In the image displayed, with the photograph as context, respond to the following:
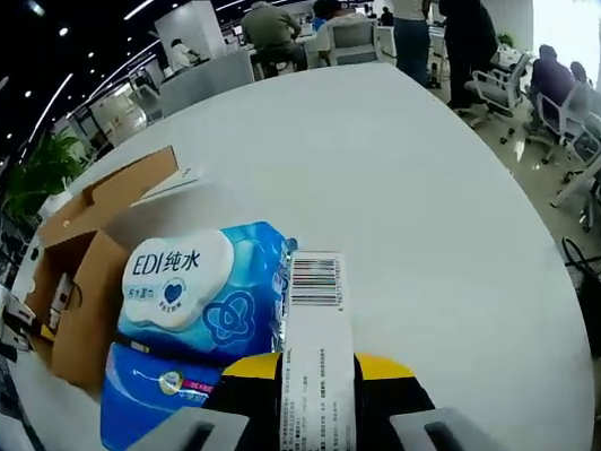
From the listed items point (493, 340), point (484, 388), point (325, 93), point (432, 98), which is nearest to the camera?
point (484, 388)

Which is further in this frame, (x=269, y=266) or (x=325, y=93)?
(x=325, y=93)

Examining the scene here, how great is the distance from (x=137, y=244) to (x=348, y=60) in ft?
7.221

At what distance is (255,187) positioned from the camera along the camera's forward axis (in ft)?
0.966

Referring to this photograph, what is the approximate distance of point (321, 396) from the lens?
0.233 ft

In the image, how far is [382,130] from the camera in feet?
1.070

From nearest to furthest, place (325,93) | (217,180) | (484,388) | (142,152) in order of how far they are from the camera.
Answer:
(484,388)
(217,180)
(325,93)
(142,152)

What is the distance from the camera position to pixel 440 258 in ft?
0.581

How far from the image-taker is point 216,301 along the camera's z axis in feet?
0.417

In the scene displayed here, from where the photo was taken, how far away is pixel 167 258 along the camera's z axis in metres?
0.150

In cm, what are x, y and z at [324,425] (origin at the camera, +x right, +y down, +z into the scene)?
(0.8, 6.9, 6.1)

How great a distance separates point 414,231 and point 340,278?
0.397 feet

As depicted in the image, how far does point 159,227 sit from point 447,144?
1.390 ft

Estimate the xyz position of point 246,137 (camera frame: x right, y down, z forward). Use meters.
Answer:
(-0.096, -0.161, 0.404)

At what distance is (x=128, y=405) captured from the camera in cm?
8.8

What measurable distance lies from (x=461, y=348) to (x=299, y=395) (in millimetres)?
131

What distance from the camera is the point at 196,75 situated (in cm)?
82.3

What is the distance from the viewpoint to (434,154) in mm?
268

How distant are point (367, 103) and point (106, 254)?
47.3cm

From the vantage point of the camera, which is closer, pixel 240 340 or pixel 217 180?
pixel 240 340

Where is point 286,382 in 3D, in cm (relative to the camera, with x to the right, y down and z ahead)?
(-0.6, 5.9, 7.5)

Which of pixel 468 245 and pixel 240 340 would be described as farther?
pixel 468 245

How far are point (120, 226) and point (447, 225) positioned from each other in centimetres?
48.2
